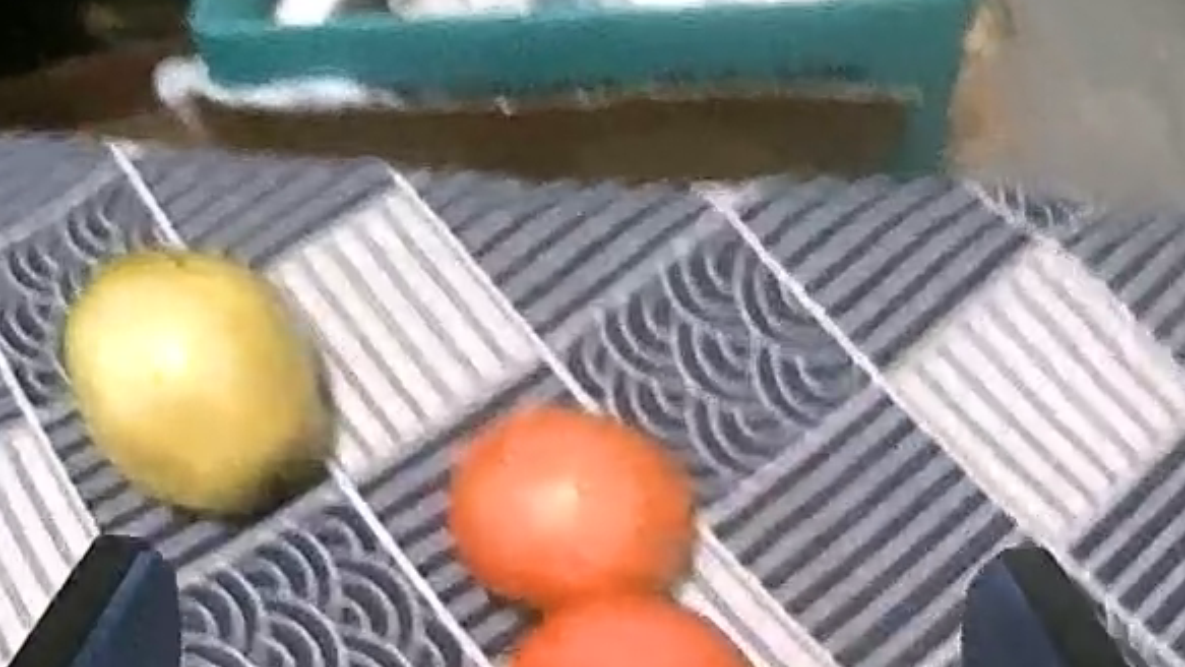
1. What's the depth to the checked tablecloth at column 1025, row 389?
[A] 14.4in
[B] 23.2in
A
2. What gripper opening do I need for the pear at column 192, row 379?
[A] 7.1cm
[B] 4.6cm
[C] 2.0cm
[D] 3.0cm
A
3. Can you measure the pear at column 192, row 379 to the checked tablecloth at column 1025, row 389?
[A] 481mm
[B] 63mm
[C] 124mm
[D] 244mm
D
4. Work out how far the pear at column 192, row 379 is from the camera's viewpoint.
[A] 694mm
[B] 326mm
B
